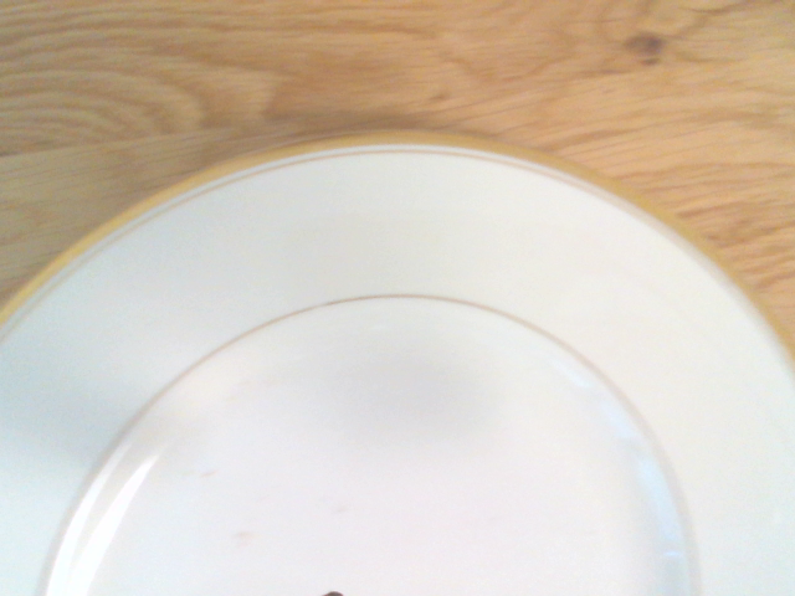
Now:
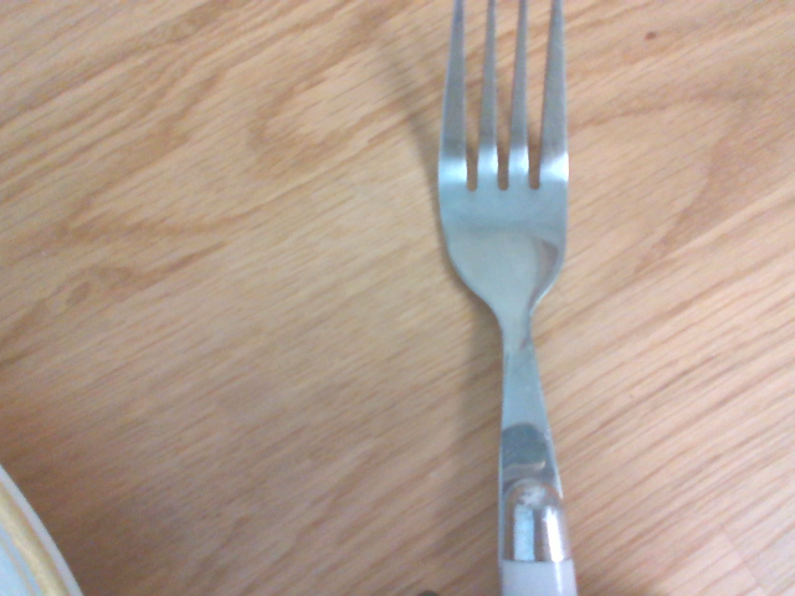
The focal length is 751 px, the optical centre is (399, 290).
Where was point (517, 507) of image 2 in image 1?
out of view
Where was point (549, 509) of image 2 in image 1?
out of view
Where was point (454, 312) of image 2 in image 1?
out of view
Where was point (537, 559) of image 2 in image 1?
out of view
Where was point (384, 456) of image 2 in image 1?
out of view
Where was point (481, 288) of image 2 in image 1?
out of view
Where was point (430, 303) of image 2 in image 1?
out of view
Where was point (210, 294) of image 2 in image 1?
out of view
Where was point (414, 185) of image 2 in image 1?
out of view
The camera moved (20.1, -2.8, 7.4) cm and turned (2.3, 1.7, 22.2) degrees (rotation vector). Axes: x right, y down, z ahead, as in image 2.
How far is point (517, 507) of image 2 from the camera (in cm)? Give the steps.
Match in image 1: out of view, so can't triangulate
Depth by eye: about 13.9 cm
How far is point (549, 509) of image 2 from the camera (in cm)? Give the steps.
Match in image 1: out of view, so can't triangulate
Depth by eye: about 13.8 cm
